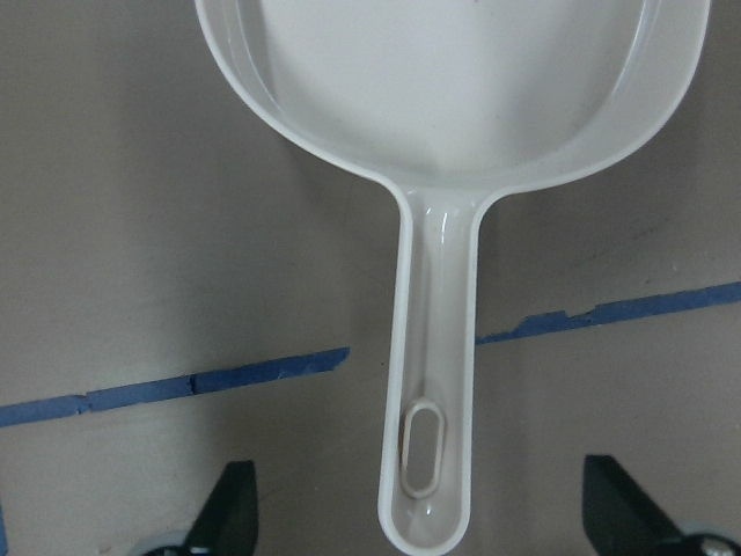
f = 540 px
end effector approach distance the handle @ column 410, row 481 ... 31 mm
